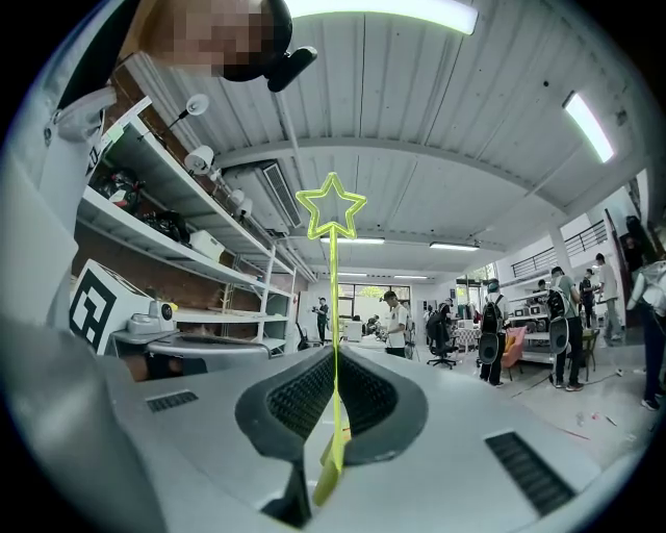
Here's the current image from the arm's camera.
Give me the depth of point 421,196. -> 221.3 centimetres.
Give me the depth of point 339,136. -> 146.7 centimetres.
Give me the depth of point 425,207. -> 246.0 centimetres.
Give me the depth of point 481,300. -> 494.6 centimetres.
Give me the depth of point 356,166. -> 184.7 centimetres.
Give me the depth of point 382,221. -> 300.6 centimetres.
